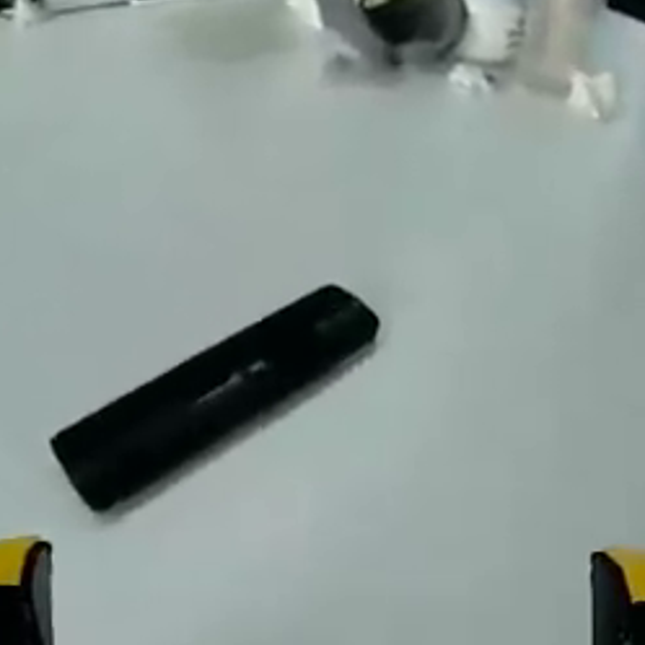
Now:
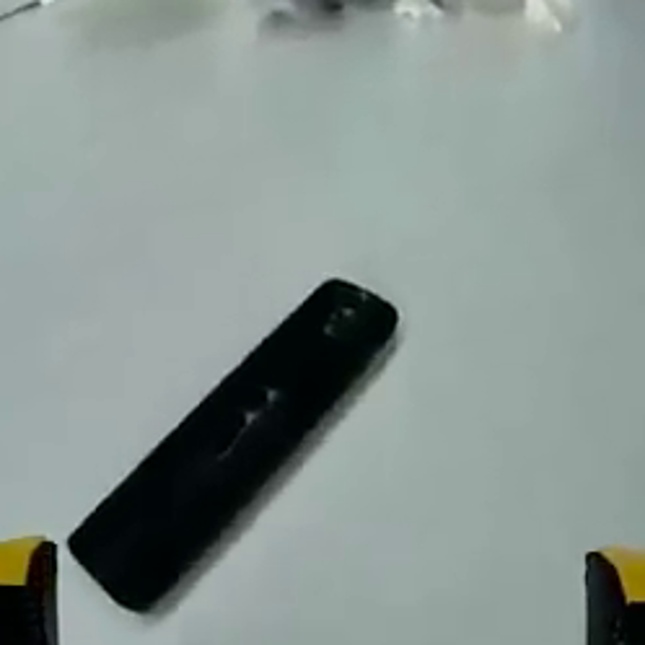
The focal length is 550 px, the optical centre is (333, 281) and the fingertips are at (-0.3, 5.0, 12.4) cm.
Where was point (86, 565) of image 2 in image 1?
[64, 465]
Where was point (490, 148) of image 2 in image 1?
[504, 208]
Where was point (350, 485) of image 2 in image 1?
[307, 452]
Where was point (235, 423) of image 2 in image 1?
[221, 377]
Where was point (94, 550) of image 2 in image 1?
[75, 455]
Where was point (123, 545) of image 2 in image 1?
[101, 456]
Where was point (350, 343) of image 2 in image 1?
[334, 339]
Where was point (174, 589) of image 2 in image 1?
[136, 496]
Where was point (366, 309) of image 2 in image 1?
[354, 315]
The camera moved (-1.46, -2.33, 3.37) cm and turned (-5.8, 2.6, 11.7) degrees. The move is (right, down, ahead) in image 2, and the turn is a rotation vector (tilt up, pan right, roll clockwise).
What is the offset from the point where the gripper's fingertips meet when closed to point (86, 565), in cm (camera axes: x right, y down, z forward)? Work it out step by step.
In image 1: (64, 465)
Lens distortion: too large to triangulate
Depth ≈ 15.0 cm
Right of the camera ≈ -8.1 cm
Down from the camera ≈ 9.3 cm
Offset = (right, down, depth) - fingertips = (-8.1, 9.3, 15.0) - (-0.3, 5.0, 12.4) = (-7.8, 4.3, 2.6) cm
Between the fingers? no
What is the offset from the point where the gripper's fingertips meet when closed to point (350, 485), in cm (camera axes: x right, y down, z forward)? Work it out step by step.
In image 1: (307, 452)
Lens distortion: small
Corrected for the turn = (307, 452) rotated by (5.8, -2.6, -11.7) degrees = (312, 397)
Shift in y = 397 - 485 = -88 px
Pixels from centre = 397 - 281 = 116 px
Depth = (focal length * move down - pixels from centre * move ahead) / shift = (550 * (-2.33) - 116 * 3.37) / (-88) = (-1281.5 - 390.92) / (-88) = -1672.42 / (-88) = 19.0 cm
Right of the camera ≈ 0.6 cm
Down from the camera ≈ 7.4 cm
Offset = (right, down, depth) - fingertips = (0.6, 7.4, 19.0) - (-0.3, 5.0, 12.4) = (0.9, 2.4, 6.6) cm
Between the fingers? no
